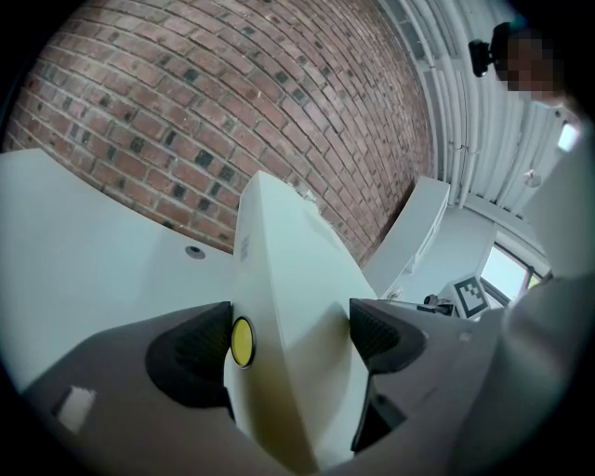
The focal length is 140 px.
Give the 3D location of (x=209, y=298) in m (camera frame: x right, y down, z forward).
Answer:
(-0.183, 0.131, 0.254)

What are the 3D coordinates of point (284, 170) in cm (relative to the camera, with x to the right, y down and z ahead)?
(-3.9, -22.7, 45.4)

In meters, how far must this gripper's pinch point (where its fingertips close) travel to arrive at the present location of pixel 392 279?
1.000

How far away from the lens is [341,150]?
0.520m

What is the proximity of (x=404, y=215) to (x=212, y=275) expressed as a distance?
1.241 meters

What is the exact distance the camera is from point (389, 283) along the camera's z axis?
839 millimetres

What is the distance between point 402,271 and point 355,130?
889mm

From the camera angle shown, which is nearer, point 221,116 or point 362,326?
point 362,326

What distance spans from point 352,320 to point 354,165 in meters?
0.677

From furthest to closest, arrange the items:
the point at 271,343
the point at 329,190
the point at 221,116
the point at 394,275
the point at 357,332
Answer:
the point at 394,275 > the point at 329,190 > the point at 221,116 > the point at 357,332 > the point at 271,343

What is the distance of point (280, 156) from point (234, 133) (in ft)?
0.520

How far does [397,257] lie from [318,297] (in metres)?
1.035

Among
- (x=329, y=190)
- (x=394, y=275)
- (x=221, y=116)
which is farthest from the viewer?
(x=394, y=275)

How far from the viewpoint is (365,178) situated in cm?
67.0

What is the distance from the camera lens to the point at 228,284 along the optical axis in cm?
33.5

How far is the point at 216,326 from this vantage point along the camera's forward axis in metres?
0.072

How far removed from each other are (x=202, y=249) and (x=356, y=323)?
0.438 m

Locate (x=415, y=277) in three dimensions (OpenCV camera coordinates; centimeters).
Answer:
(150.3, 51.9, 142.9)

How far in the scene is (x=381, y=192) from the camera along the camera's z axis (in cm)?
79.9

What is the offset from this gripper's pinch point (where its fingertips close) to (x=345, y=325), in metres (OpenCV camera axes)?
(0.030, 0.017, -0.014)

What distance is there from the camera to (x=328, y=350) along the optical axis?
74 mm

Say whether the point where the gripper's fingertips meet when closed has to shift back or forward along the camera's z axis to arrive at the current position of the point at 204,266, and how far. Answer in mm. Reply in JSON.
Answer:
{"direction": "forward", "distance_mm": 216}

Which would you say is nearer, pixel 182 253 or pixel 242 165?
pixel 182 253

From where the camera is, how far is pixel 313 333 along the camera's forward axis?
75 mm

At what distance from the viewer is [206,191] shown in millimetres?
365

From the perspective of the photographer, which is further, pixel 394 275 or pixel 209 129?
pixel 394 275

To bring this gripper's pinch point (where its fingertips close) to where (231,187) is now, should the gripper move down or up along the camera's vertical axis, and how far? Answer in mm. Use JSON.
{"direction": "up", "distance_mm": 206}
